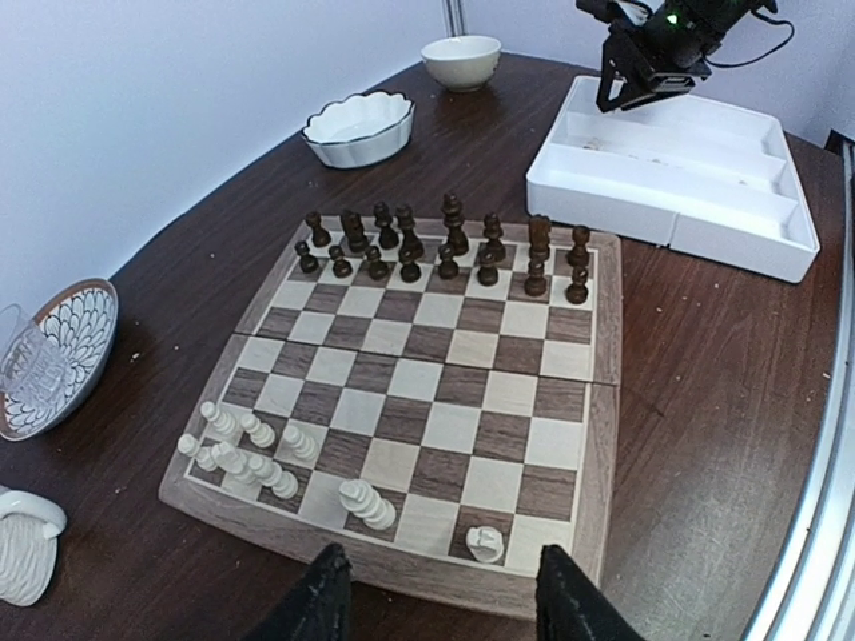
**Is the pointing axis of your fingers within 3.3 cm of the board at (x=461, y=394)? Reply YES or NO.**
NO.

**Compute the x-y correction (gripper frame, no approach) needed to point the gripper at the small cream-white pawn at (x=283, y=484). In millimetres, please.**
94 mm left, 93 mm down.

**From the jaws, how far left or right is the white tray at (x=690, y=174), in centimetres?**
23.5 cm right.

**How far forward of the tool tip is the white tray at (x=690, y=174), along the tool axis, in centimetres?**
33.8 cm.

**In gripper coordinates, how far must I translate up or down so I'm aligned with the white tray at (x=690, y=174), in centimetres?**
7.5 cm up.

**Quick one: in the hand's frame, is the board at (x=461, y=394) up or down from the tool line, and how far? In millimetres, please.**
61 mm down.

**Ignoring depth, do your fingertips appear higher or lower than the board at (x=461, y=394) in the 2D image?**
Lower.

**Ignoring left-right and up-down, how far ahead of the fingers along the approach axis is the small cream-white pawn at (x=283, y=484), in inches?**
4.8 in.

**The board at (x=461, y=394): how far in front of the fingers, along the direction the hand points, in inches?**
6.8 in.

